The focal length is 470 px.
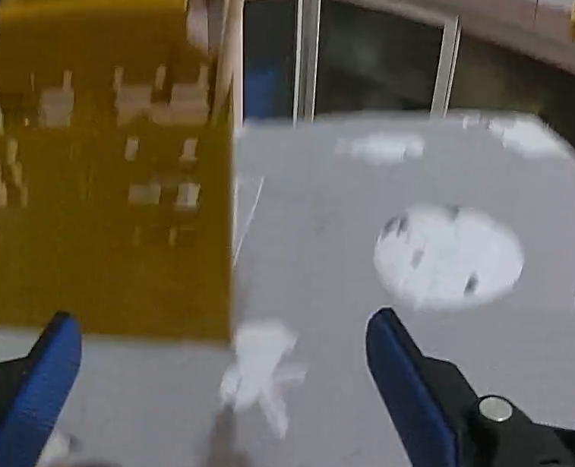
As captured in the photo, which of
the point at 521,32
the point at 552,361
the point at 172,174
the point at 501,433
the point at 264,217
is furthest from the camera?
the point at 521,32

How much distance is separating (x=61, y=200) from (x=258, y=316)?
0.126 m

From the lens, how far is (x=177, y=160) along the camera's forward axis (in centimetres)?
17.3

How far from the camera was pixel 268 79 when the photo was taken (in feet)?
4.866

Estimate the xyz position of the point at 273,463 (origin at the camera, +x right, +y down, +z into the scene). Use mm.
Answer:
(-3, 103, 193)

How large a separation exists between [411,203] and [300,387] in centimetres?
17.9

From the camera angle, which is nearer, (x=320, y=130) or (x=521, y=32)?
(x=320, y=130)

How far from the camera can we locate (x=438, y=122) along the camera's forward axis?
452mm

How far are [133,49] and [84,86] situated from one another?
3.4cm

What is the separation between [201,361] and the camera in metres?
0.232

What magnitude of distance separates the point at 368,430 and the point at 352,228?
0.148 meters

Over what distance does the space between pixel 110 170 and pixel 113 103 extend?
0.250 feet

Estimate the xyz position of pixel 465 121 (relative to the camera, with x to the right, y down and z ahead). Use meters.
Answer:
(0.190, -0.113, 0.460)

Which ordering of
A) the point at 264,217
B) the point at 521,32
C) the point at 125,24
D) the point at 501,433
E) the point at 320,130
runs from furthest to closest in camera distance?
the point at 521,32 > the point at 320,130 > the point at 264,217 > the point at 125,24 > the point at 501,433

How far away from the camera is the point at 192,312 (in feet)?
0.739

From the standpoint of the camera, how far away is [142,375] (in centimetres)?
22.2

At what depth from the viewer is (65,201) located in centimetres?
17.9

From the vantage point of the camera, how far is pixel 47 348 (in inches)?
3.50

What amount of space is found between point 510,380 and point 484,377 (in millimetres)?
16

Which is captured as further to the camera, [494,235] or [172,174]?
[494,235]

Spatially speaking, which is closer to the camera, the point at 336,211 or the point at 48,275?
the point at 48,275

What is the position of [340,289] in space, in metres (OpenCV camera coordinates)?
(0.032, 0.033, 0.277)

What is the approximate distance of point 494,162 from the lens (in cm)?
40.3
